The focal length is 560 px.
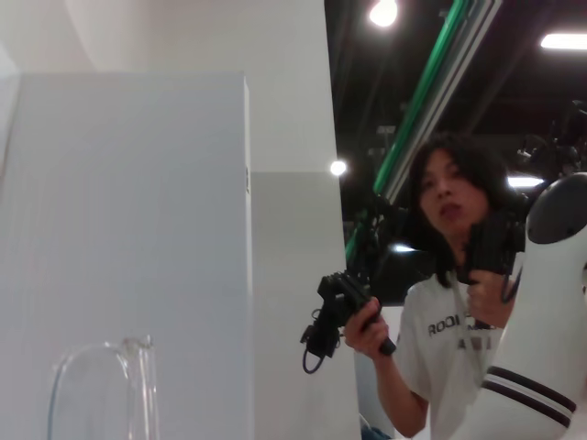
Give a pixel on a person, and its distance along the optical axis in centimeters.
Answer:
(440, 302), 120.6 centimeters

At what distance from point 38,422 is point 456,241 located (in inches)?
32.99

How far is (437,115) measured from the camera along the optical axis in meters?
3.922

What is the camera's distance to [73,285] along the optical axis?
821 mm

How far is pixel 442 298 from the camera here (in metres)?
1.207

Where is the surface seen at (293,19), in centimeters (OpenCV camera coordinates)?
(2.8, -88.9, 245.6)

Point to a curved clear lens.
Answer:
(100, 390)

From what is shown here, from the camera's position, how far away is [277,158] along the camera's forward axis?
7.086 ft

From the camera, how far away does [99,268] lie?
83.4 cm

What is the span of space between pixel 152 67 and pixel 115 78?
140.6cm

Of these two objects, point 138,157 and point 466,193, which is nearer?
point 138,157

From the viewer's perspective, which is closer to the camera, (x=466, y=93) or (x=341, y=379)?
(x=341, y=379)

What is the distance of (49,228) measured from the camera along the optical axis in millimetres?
854

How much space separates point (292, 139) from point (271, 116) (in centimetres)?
13.3

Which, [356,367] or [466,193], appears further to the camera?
[356,367]

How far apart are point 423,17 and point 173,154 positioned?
3490 mm

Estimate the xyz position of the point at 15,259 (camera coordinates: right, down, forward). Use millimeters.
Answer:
(-401, 55, 831)

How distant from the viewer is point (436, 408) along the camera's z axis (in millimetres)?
1165

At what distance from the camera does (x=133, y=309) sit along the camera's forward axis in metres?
0.813
